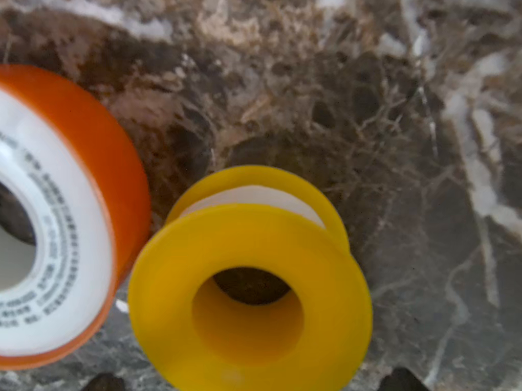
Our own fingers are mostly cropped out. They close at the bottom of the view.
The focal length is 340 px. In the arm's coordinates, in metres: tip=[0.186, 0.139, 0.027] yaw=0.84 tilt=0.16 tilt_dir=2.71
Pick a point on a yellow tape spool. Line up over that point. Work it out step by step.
Yellow tape spool: pixel (248, 372)
Spot straight below the gripper: (253, 388)
Error right in the picture ≈ -0.001 m
Error up in the picture ≈ 0.010 m
Picture right, in the arm's axes = (cos(yaw), sin(yaw)) = (cos(0.84), sin(0.84)) = (0.667, 0.745)
Picture up, in the arm's axes = (-sin(yaw), cos(yaw)) = (-0.745, 0.667)
Move = error right × picture right + error up × picture up = -0.001 × (0.667, 0.745) + 0.010 × (-0.745, 0.667) = (-0.008, 0.006) m
Target = tip + move = (0.186, 0.139) + (-0.008, 0.006) = (0.178, 0.145) m
Length of the move = √((-0.008)² + 0.006²) = 0.010 m
Lined up to begin with (within 0.02 m)? 0.010 < 0.02, so yes
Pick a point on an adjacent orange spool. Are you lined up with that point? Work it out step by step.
Adjacent orange spool: pixel (70, 206)
Spot straight below the gripper: (253, 388)
Error right in the picture ≈ -0.041 m
Error up in the picture ≈ 0.050 m
Picture right, in the arm's axes = (cos(yaw), sin(yaw)) = (cos(0.84), sin(0.84)) = (0.667, 0.745)
Picture up, in the arm's axes = (-sin(yaw), cos(yaw)) = (-0.745, 0.667)
Move = error right × picture right + error up × picture up = -0.041 × (0.667, 0.745) + 0.050 × (-0.745, 0.667) = (-0.065, 0.003) m
Target = tip + move = (0.186, 0.139) + (-0.065, 0.003) = (0.121, 0.142) m
Length of the move = √((-0.065)² + 0.003²) = 0.065 m
Lined up (within 0.02 m)? 0.065 ≥ 0.02, so no
